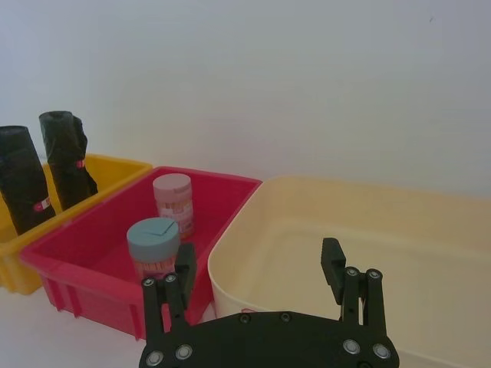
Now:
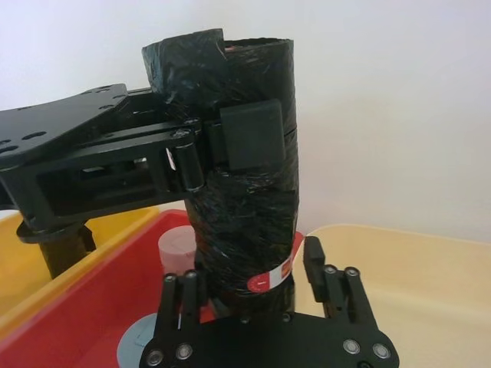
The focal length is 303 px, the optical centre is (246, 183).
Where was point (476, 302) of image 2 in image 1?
[391, 231]
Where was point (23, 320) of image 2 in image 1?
[55, 228]
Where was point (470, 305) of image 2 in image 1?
[387, 234]
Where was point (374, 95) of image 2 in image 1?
[320, 76]
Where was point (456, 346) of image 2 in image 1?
[371, 258]
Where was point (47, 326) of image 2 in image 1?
[72, 232]
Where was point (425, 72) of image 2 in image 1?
[355, 58]
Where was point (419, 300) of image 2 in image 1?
[351, 232]
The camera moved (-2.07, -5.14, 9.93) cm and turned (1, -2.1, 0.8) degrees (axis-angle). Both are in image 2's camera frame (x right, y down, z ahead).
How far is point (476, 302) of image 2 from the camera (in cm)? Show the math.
Same point in image 1: (391, 231)
Lens distortion: small
With the camera's turn undone = (391, 231) rotated by (-1, 2.1, -0.8) degrees = (406, 235)
Parallax in x = 406 − 476 = -70 px
Pixels from centre = 406 − 246 = 160 px
Depth = (focal length × move right − pixels from centre × move ahead) ÷ parallax = (303 × (-2.07) − 160 × 9.93) ÷ (-70) = (-627.21 − 1588.8) ÷ (-70) = -2216.01 ÷ (-70) = 31.7 cm
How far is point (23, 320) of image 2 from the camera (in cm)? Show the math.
Same point in image 1: (55, 228)
Lens distortion: small
With the camera's turn undone = (55, 228) rotated by (-1, 2.1, -0.8) degrees = (70, 235)
Parallax in y = 235 − 320 = -85 px
Pixels from centre = 235 − 183 = 52 px
Depth = (focal length × move down − pixels from centre × move ahead) ÷ parallax = (303 × (-5.14) − 52 × 9.93) ÷ (-85) = (-1557.42 − 516.36) ÷ (-85) = -2073.78 ÷ (-85) = 24.4 cm
